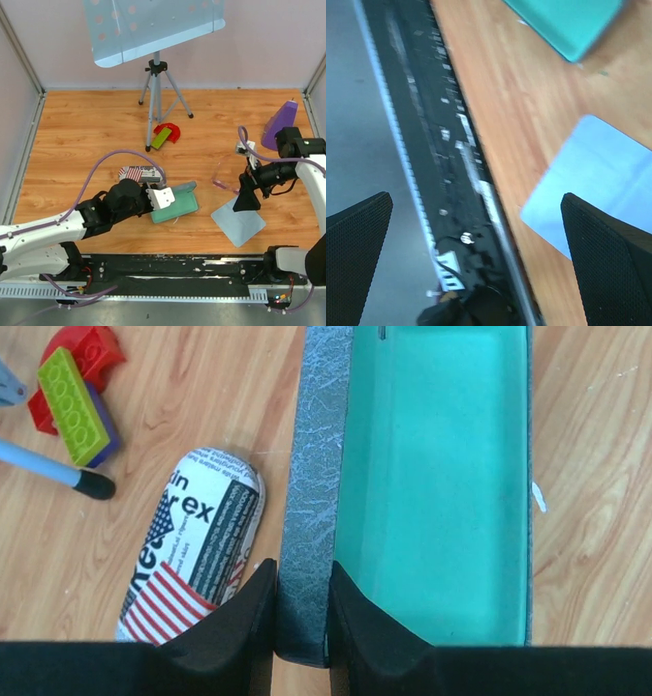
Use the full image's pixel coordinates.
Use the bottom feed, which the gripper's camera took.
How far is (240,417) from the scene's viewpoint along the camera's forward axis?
0.987 ft

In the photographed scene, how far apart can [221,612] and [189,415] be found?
253mm

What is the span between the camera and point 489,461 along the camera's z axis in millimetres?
208

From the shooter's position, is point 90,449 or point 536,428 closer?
point 536,428

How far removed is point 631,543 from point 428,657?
214 millimetres

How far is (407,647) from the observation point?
79 mm

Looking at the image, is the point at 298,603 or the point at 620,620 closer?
the point at 298,603

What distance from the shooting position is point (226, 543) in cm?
25.8

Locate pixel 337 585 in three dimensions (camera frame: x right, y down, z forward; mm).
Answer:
(3, 19, 117)

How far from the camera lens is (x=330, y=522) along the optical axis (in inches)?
4.85

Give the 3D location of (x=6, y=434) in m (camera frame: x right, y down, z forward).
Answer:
(-0.307, -0.074, 0.410)

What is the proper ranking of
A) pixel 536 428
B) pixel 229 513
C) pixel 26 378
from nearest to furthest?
pixel 536 428, pixel 229 513, pixel 26 378

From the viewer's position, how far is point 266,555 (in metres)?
0.280

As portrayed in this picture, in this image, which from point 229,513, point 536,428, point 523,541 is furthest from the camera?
point 229,513

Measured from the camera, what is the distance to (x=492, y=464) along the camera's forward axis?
208 millimetres

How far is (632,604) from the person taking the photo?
203 mm

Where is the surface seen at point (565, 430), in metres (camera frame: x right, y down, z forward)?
(0.116, -0.039, 0.221)

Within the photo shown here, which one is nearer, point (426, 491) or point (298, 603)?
point (298, 603)

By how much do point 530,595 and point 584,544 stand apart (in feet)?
0.135

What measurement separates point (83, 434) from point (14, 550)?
0.147 m

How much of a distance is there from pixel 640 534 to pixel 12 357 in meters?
0.524

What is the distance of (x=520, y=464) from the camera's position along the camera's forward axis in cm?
20.5

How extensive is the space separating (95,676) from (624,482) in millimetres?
236
